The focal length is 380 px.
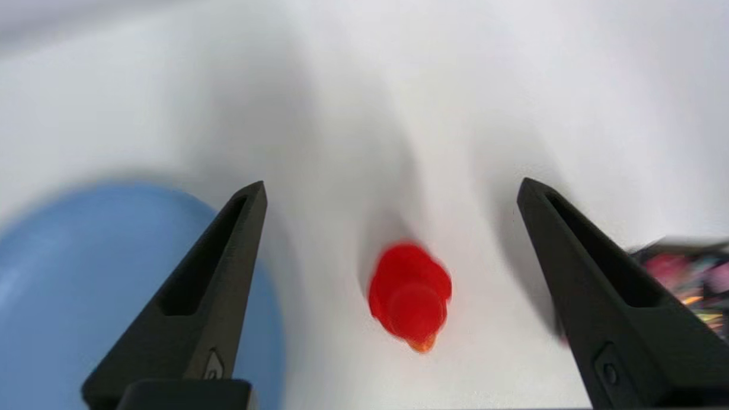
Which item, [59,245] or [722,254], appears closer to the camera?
[722,254]

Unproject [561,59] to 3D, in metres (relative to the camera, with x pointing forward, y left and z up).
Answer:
(0.256, -0.133, 0.098)

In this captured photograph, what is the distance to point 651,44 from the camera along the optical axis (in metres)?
0.254

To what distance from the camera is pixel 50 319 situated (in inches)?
8.91

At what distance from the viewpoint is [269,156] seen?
0.825 feet

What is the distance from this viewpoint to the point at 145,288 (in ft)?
0.748

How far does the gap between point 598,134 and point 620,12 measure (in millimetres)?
98

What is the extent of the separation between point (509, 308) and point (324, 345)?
0.106m

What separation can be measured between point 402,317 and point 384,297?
0.79 inches

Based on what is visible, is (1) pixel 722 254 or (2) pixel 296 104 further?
(2) pixel 296 104

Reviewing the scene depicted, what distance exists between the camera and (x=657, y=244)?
0.140 metres

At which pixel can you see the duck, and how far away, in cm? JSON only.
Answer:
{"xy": [411, 295], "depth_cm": 18.2}

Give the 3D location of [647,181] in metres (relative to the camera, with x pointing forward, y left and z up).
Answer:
(0.228, -0.171, 0.015)

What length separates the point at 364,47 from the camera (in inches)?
10.64

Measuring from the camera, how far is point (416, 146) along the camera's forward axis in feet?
0.807

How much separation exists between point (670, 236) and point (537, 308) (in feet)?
0.294

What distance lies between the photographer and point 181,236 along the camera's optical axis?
0.232 m

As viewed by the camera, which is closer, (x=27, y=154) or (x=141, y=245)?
(x=141, y=245)
